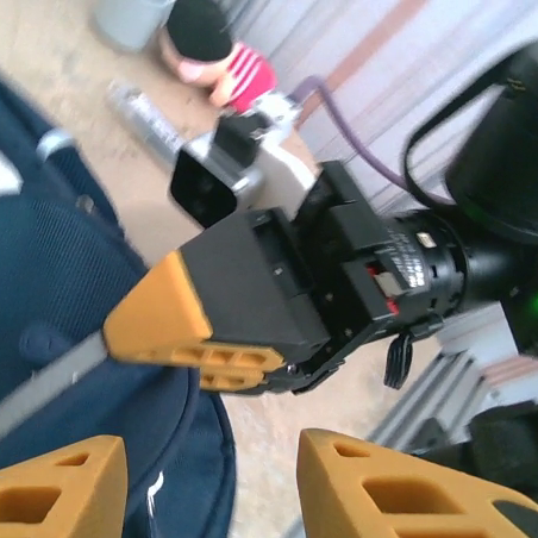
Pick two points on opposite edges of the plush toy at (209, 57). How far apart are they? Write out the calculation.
True size ~ 8.3 cm
Edge pixels: (184, 80), (233, 37)
Apparent size = sqrt((233 - 184)**2 + (80 - 37)**2) = 65 px
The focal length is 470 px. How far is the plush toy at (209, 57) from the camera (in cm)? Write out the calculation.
Distance from the camera = focal length * true size / apparent size = 470 * 8.3 / 65 = 60.0 cm
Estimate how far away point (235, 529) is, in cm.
33.9
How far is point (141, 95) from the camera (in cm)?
50.8
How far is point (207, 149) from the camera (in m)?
0.219
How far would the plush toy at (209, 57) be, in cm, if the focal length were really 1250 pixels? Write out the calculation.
Distance from the camera = focal length * true size / apparent size = 1250 * 8.3 / 65 = 159.6 cm
